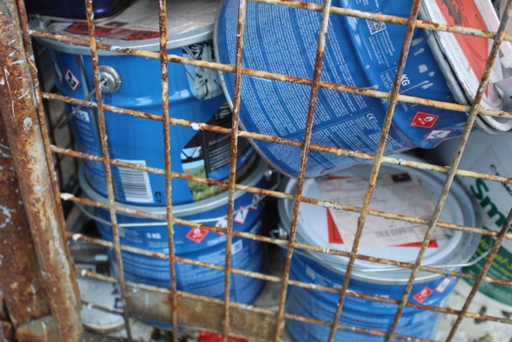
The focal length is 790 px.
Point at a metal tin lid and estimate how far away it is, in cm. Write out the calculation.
Position in the image: (375, 271)
Edges: (281, 223), (478, 236)
Apparent span = √((478 - 281)² + (236 - 223)²) = 197 px
True span ≈ 22.6 cm
Distance = focal length · true span / apparent span = 790 · 22.6 / 197 = 90.6 cm
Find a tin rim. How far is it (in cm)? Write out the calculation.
Position in the image: (401, 275)
Edges: (281, 227), (479, 236)
Apparent span = √((479 - 281)² + (236 - 227)²) = 198 px
True span ≈ 22.3 cm
Distance = focal length · true span / apparent span = 790 · 22.3 / 198 = 89.0 cm
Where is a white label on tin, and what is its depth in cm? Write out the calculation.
Position in the image: (382, 200)
Edges: (327, 208), (431, 213)
Apparent span = √((431 - 327)² + (213 - 208)²) = 104 px
True span ≈ 12.4 cm
Distance = focal length · true span / apparent span = 790 · 12.4 / 104 = 94.2 cm
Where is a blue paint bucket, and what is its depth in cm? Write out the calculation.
Position in the image: (192, 242)
Edges: (101, 234), (262, 246)
Apparent span = √((262 - 101)² + (246 - 234)²) = 161 px
True span ≈ 19.3 cm
Distance = focal length · true span / apparent span = 790 · 19.3 / 161 = 94.7 cm
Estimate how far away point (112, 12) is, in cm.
86.7
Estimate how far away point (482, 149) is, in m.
0.90
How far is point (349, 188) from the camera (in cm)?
96.6
